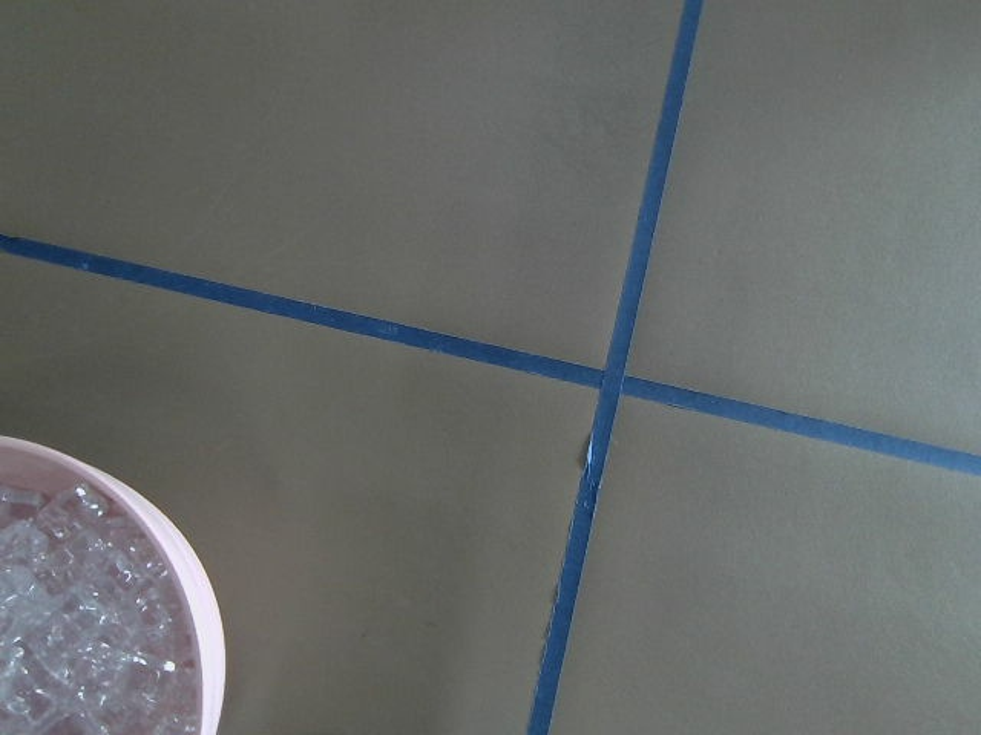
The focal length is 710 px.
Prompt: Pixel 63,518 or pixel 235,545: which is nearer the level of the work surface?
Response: pixel 235,545

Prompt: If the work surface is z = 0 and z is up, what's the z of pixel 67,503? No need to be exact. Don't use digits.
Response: forty-two millimetres

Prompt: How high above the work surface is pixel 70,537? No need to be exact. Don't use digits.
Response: forty-four millimetres

